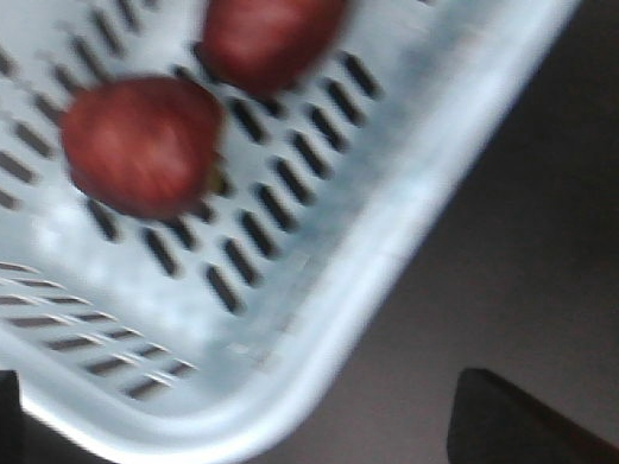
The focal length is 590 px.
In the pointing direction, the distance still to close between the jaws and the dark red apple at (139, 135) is 7.0 inches.
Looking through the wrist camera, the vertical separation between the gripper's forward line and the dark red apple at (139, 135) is 1.2 inches up.
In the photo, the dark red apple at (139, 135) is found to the left of the gripper.
